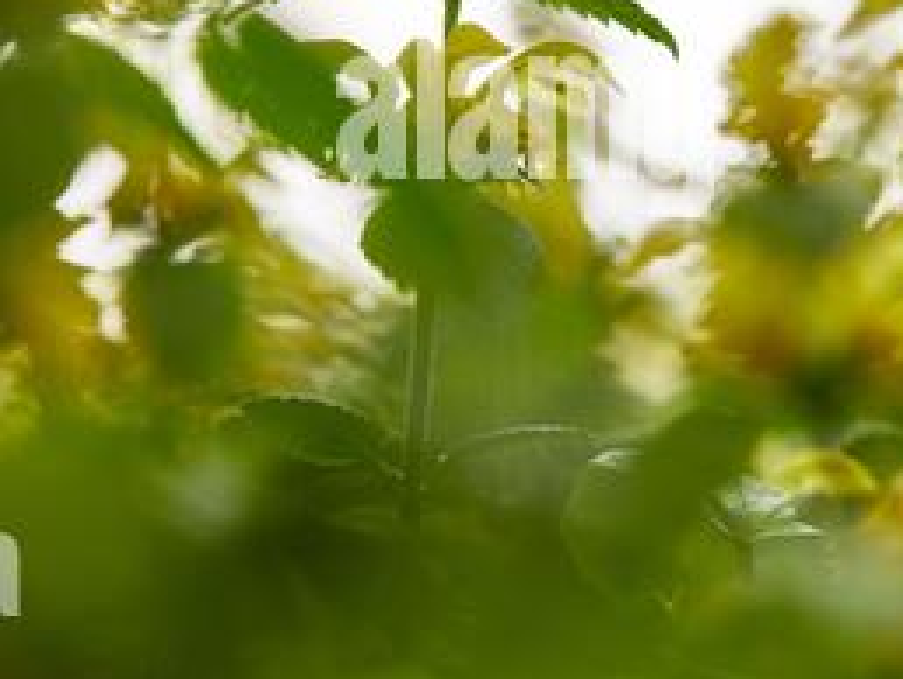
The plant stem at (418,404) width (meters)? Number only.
0.003

